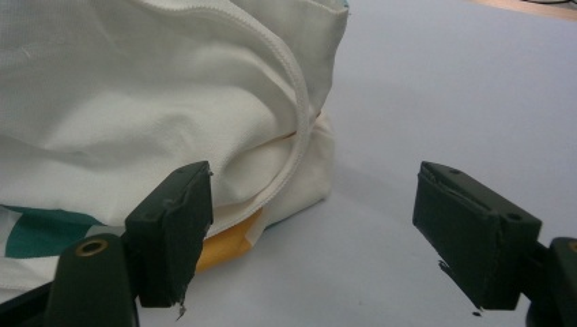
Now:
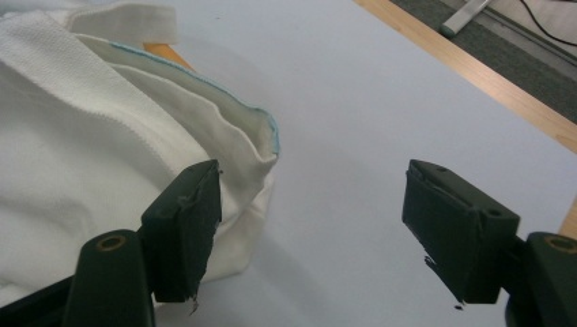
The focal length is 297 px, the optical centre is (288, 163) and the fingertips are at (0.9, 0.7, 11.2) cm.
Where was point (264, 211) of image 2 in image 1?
[332, 134]
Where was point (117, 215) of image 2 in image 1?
[221, 120]
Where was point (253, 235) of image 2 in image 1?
[328, 156]
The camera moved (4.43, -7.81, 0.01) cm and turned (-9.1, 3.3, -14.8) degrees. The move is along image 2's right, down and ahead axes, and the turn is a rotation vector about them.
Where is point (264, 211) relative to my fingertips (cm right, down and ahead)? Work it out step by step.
Same point in image 1: (332, 134)
Lens distortion: small
Corrected for the turn = (332, 134) rotated by (9.1, -3.3, 14.8) degrees = (328, 97)
Disparity in y = 97 - 211 = -114 px
Pixels from centre = 97 - 163 = -66 px
Depth = (focal length * move down - pixels from centre * move ahead) / disparity = (297 * (-7.81) - (-66) * 0.01) / (-114) = (-2319.57 - (-0.66)) / (-114) = -2318.91 / (-114) = 20.3 cm
Right of the camera = (x - centre x) * depth / focal length = (264 - 288) * 20.3 / 297 = -1.6 cm
Down from the camera = (y - centre y) * depth / focal length = (211 - 163) * 20.3 / 297 = 3.3 cm
From the fingertips = (right, down, depth) - fingertips = (-1.6, 3.3, 20.3) - (0.9, 0.7, 11.2) = (-2.5, 2.6, 9.1) cm
Between the fingers? no
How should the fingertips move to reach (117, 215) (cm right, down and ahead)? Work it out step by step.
Same point in image 1: (221, 120)
Lens distortion: small
Corrected for the turn = (221, 120) rotated by (9.1, -3.3, 14.8) degrees = (220, 51)
Disparity in y = 51 - 215 = -164 px
Pixels from centre = 51 - 163 = -112 px
Depth = (focal length * move down - pixels from centre * move ahead) / disparity = (297 * (-7.81) - (-112) * 0.01) / (-164) = (-2319.57 - (-1.12)) / (-164) = -2318.45 / (-164) = 14.1 cm
Right of the camera = (x - centre x) * depth / focal length = (117 - 288) * 14.1 / 297 = -8.1 cm
Down from the camera = (y - centre y) * depth / focal length = (215 - 163) * 14.1 / 297 = 2.5 cm
From the fingertips = (right, down, depth) - fingertips = (-8.1, 2.5, 14.1) - (0.9, 0.7, 11.2) = (-9.0, 1.8, 2.9) cm
Between the fingers? no
